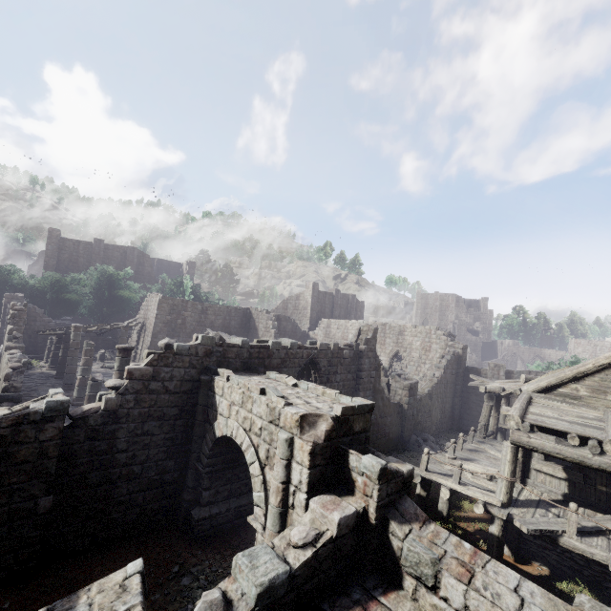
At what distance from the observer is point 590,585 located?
872cm

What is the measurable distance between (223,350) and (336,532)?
6.96 m

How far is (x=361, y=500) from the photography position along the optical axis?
6285mm

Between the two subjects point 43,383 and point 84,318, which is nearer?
point 43,383

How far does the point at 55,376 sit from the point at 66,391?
155 inches

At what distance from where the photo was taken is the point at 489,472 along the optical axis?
11.2 metres

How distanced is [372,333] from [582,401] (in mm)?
9147

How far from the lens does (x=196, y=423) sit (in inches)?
398

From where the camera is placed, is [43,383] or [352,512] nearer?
[352,512]

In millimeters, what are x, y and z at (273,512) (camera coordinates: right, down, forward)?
(-695, 4493, 6641)

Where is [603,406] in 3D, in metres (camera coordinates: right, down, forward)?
(9.74, 3.29, 9.97)

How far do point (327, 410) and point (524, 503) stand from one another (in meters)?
7.58

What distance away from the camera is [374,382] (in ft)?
59.4

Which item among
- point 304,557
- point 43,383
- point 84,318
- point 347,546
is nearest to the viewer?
point 304,557

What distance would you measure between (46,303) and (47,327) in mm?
5052

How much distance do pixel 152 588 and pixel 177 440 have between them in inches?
140

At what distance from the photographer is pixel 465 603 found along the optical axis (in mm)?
4910

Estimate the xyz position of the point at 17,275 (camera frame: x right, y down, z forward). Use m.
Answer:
(-30.50, -3.19, 32.38)

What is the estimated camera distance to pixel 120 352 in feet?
37.3

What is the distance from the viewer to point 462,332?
78.6 metres

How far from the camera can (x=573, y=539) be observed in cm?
801

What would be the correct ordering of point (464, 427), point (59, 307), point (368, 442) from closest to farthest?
1. point (368, 442)
2. point (464, 427)
3. point (59, 307)

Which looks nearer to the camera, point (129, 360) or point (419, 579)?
point (419, 579)
